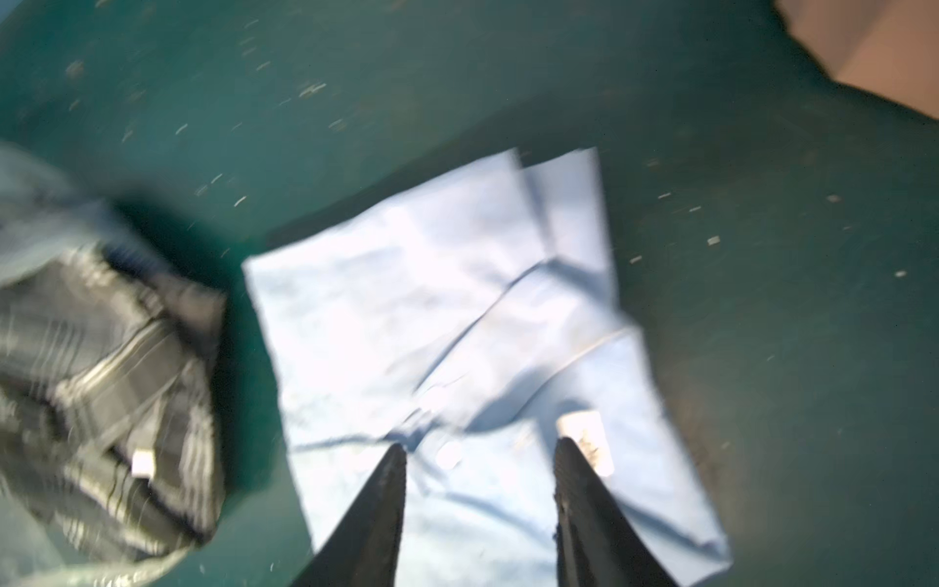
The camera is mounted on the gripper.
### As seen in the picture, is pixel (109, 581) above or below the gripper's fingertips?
Below

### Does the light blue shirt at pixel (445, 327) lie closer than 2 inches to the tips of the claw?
No

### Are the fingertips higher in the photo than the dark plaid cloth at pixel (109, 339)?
No

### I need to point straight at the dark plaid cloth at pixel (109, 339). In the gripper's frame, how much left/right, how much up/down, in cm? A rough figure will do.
26 to the left and 5 down

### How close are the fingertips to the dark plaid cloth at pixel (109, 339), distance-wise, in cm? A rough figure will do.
30

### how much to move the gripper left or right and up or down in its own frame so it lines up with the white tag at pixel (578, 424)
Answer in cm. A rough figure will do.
5 to the right and 4 down

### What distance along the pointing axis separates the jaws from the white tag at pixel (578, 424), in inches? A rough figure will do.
2

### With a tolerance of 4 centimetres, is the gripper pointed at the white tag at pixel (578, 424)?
No

